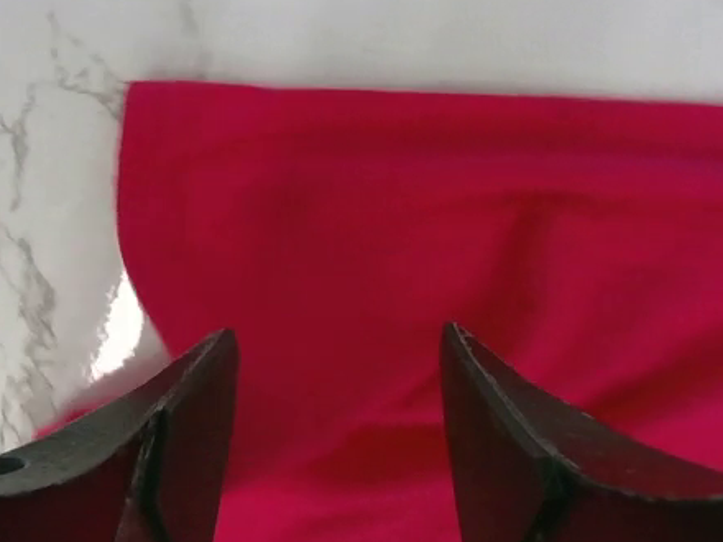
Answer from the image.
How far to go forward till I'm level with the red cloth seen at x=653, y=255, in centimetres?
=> 5.7 cm
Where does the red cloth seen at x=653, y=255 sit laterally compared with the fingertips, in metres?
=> 0.105 m to the right
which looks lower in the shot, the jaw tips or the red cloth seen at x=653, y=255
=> the jaw tips
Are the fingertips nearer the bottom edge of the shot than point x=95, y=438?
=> no
